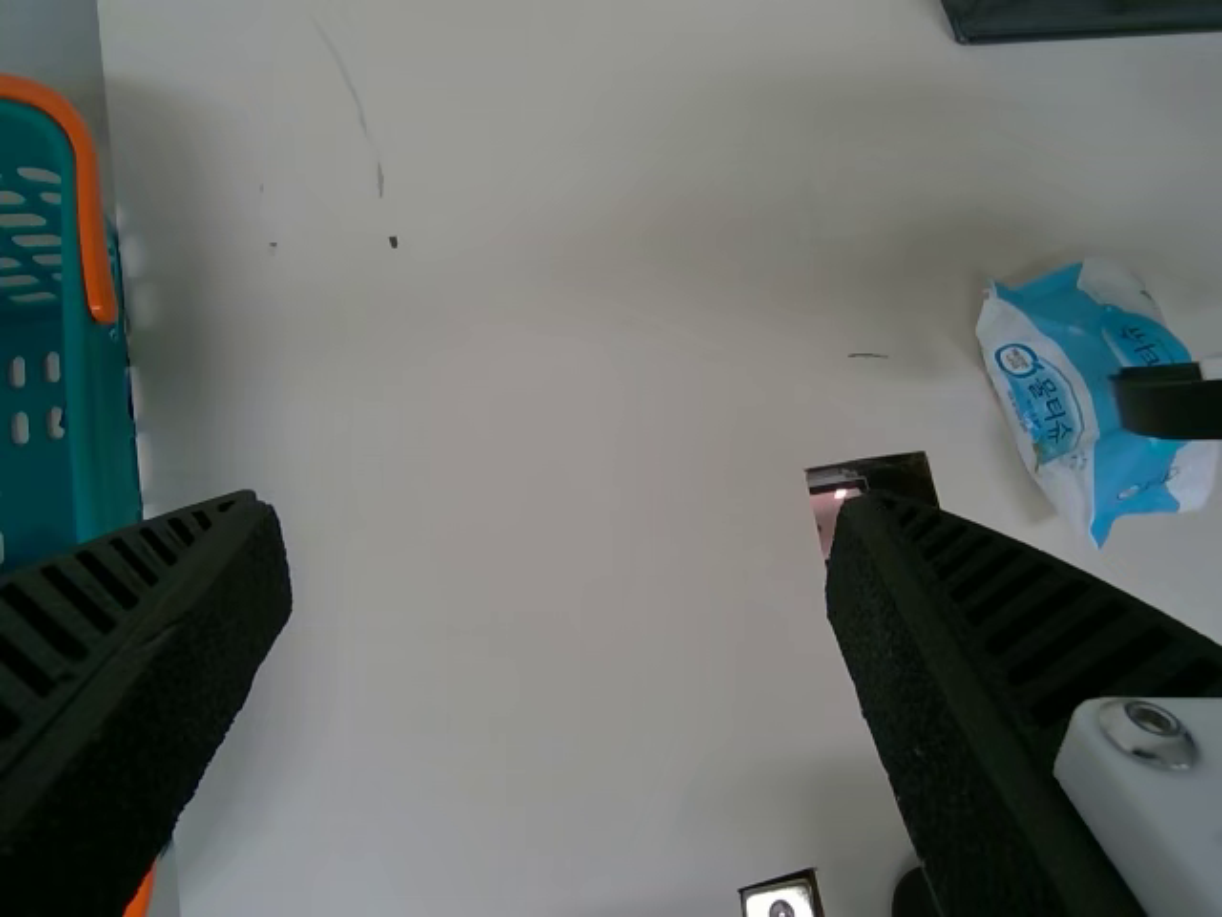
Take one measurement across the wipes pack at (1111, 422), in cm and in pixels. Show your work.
True size ≈ 13.2 cm
Edges: (1053, 273), (1146, 512)
Size in the image = √((1146 - 1053)² + (512 - 273)²) = 256 px
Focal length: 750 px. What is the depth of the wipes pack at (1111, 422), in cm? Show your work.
Depth = focal length · true size / size in the image = 750 · 13.2 / 256 = 38.7 cm
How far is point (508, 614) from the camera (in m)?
0.348
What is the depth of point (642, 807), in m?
0.338
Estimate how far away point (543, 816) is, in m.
0.331
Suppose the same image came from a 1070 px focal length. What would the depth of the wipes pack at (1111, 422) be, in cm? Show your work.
Depth = focal length · true size / size in the image = 1070 · 13.2 / 256 = 55.2 cm
